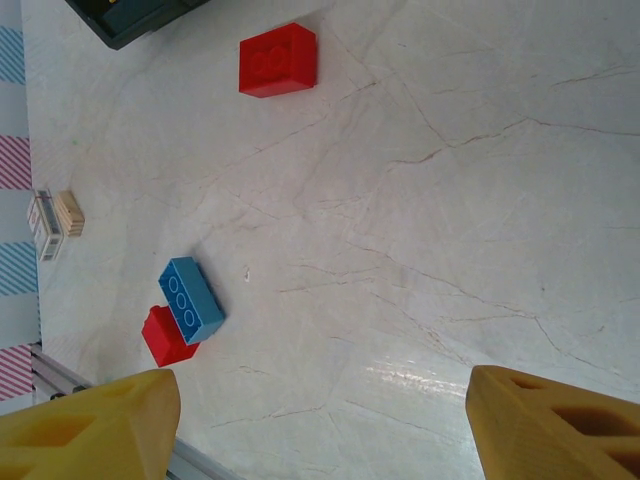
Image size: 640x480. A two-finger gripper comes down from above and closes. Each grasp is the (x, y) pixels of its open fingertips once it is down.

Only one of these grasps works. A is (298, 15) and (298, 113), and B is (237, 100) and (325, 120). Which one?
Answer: A

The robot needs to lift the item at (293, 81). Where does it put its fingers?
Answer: [[275, 118], [281, 19]]

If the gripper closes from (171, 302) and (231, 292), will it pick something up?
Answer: No

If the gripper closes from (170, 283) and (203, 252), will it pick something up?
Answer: Yes

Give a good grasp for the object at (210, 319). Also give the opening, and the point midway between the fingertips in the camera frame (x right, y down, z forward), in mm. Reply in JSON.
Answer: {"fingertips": [[189, 248], [219, 342]], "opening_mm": 82, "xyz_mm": [-91, 43, 320]}

